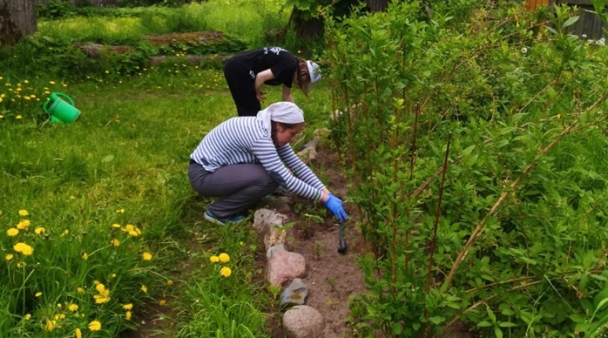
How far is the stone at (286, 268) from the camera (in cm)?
279.5
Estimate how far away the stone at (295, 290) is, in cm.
260.9
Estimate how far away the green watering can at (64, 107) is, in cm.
512.1
